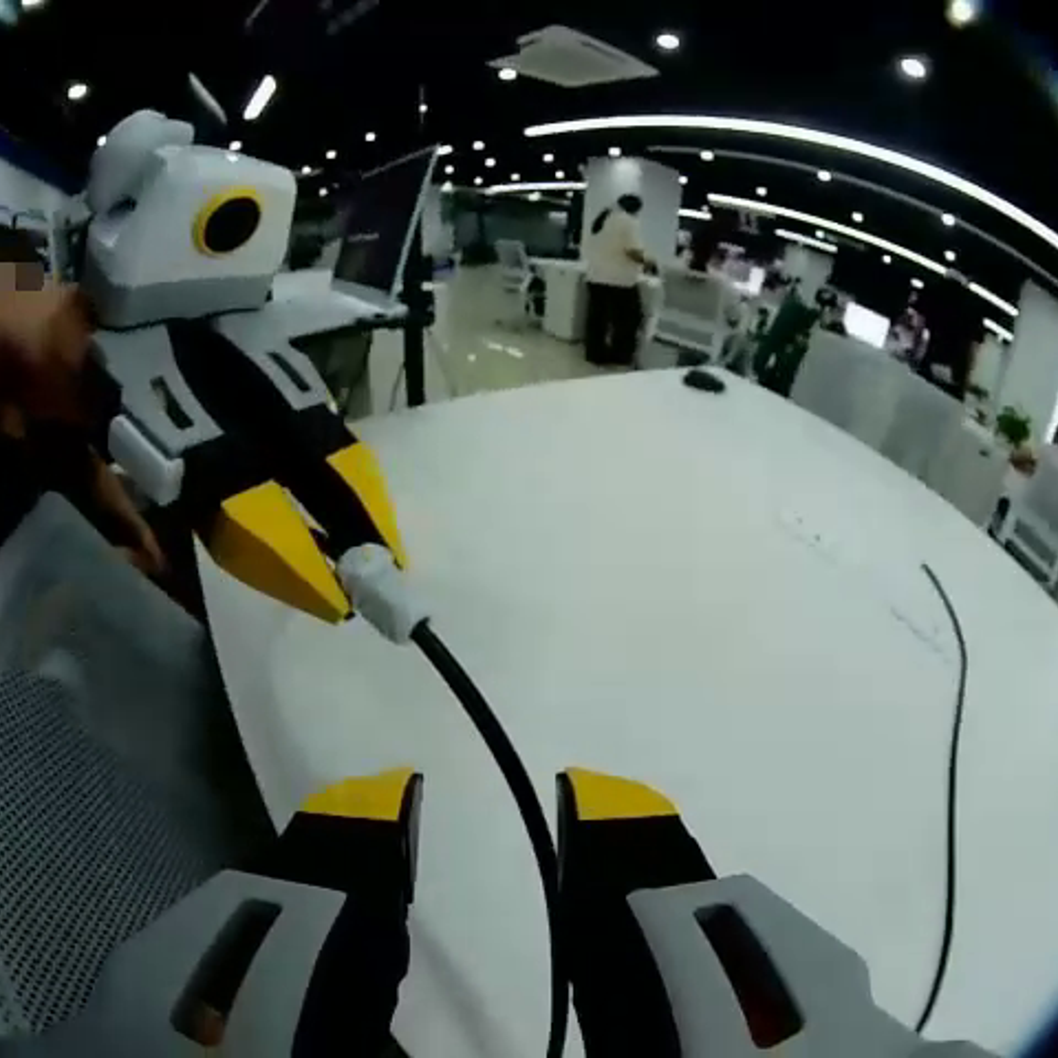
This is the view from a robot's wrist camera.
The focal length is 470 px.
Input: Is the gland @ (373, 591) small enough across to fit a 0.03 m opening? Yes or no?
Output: yes
